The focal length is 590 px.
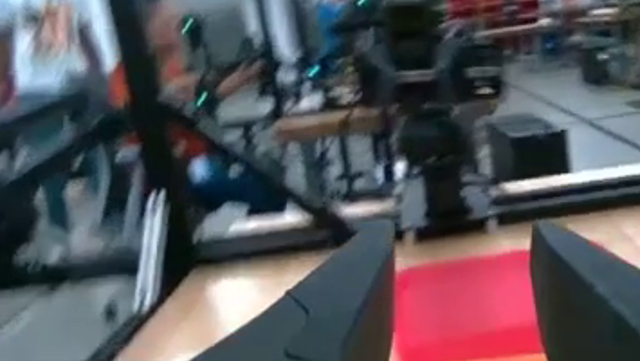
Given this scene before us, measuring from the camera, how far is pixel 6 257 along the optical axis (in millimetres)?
812

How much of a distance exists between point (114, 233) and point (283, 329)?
0.884 metres

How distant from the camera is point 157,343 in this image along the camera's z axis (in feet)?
2.036

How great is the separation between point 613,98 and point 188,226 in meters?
4.374

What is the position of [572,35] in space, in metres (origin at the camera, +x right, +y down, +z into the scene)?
(1.993, -1.147, 4.309)

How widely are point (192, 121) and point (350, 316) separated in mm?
742

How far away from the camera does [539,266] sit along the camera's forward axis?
98 mm

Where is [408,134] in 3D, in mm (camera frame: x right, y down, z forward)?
(112, -57, 719)

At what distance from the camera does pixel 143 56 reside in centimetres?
76.2

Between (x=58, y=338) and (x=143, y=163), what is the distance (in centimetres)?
22.9

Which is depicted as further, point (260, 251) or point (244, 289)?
point (260, 251)

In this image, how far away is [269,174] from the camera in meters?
0.785

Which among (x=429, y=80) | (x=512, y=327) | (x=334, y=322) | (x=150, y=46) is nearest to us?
(x=334, y=322)

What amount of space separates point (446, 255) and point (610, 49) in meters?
4.323

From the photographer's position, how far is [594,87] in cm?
441.6

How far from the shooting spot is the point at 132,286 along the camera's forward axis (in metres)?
0.789

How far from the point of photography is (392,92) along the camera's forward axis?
0.551 m

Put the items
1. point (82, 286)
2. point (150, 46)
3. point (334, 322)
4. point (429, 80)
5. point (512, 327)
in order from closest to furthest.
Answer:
point (334, 322)
point (512, 327)
point (429, 80)
point (150, 46)
point (82, 286)

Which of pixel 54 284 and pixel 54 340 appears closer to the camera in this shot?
pixel 54 340

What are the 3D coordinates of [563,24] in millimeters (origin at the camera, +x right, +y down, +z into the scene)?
(1911, -1227, 4294)

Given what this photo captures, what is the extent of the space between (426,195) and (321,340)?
0.727 m

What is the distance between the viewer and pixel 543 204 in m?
0.750

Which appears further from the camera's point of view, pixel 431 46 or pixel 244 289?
pixel 244 289
